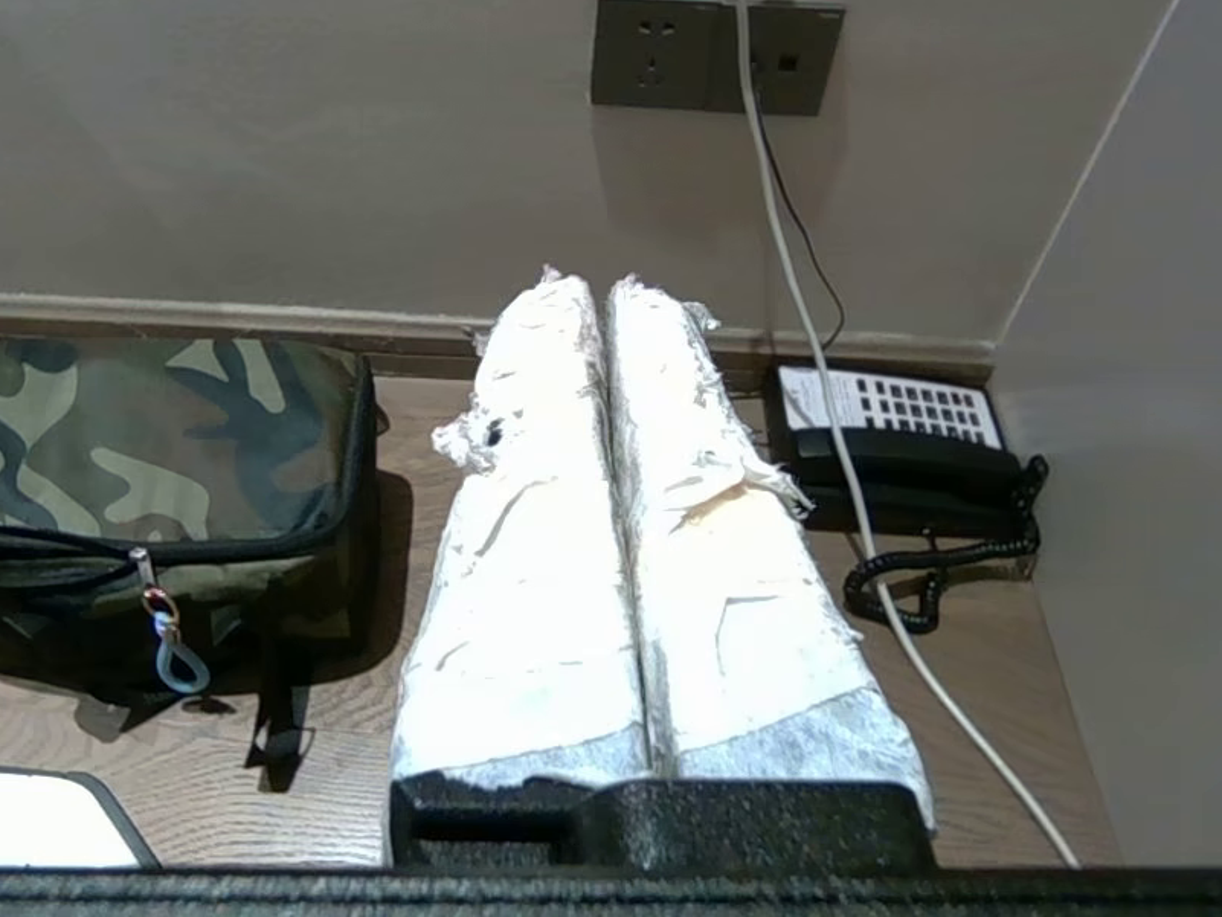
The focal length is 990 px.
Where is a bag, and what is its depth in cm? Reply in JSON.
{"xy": [133, 518], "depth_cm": 67.9}
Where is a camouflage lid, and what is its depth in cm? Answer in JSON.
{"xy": [99, 438], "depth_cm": 71.6}
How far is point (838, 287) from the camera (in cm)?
89.6
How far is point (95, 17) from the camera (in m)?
0.739
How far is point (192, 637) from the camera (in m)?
0.704
